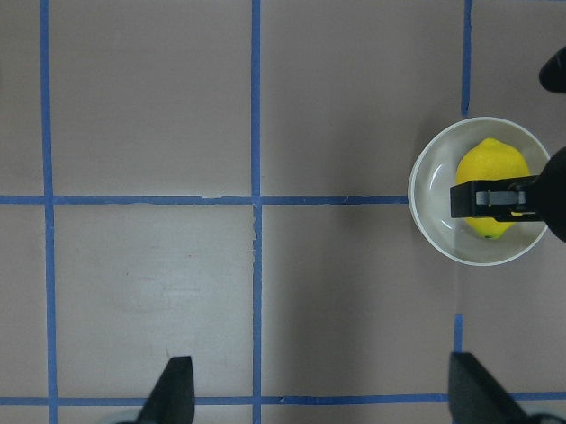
The depth at the spot at (156, 131) is 47.7cm.
The spot at (275, 315) has a depth from the camera of 50.2cm.
The camera sees the spot at (307, 193) at a depth of 48.6cm.
The camera sees the spot at (13, 120) at a depth of 47.5cm.
From the spot at (433, 210) to the spot at (545, 357) it is 23.8cm.
The actual distance between the spot at (13, 120) and the spot at (354, 159) is close to 38.6cm.
The z-distance from the camera to the spot at (433, 210) is 48.3cm.
In camera coordinates, the spot at (545, 357) has a depth of 51.3cm.
